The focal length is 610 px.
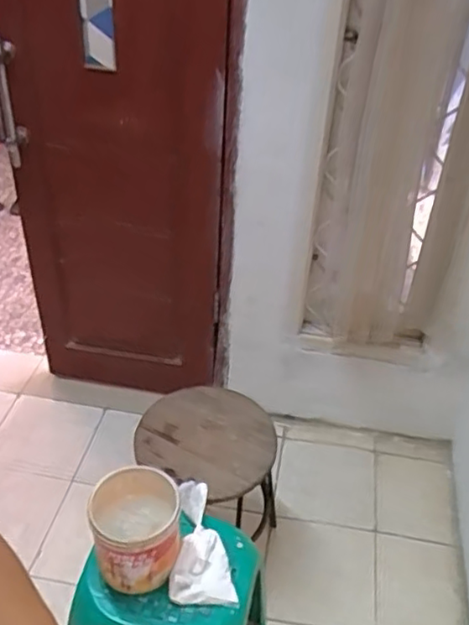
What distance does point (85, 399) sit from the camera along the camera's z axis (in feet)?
7.073

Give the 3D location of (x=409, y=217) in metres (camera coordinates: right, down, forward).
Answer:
(0.449, -0.243, 1.550)

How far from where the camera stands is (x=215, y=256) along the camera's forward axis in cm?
181.3

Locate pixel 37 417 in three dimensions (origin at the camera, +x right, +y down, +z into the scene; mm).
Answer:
(-659, 352, 2067)

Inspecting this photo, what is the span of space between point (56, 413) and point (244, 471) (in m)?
0.956

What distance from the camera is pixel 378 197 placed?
5.032 feet

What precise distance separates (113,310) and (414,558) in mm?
1156

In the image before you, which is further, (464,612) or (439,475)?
(439,475)

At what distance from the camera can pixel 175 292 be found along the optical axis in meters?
1.897

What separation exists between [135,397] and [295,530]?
737 millimetres

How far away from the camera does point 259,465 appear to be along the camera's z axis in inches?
53.92

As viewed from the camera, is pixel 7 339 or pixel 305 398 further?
pixel 7 339

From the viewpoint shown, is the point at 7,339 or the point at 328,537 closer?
the point at 328,537

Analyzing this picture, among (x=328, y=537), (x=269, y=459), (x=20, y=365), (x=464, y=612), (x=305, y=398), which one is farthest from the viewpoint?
(x=20, y=365)

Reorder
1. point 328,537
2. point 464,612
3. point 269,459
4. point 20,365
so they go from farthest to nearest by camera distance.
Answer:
point 20,365
point 328,537
point 464,612
point 269,459

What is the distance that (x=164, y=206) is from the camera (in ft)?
5.845

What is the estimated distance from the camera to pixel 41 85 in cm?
167.8

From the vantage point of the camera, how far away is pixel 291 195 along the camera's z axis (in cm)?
166.9

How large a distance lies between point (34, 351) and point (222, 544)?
4.826 feet

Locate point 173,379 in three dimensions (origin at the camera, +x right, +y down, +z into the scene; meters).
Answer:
(-0.203, 0.224, 2.041)

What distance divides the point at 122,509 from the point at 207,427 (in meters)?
0.343

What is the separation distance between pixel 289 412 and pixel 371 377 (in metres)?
0.314

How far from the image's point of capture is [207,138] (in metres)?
1.656
